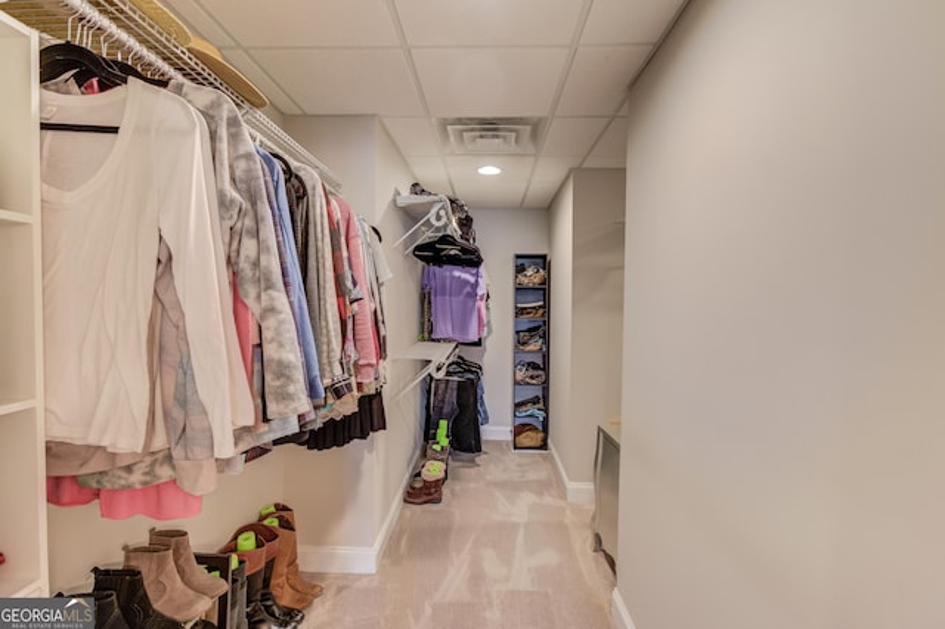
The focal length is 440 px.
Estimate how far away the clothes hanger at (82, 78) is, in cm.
91.2
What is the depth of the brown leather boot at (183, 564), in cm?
138.4
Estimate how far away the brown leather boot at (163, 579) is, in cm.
127.3
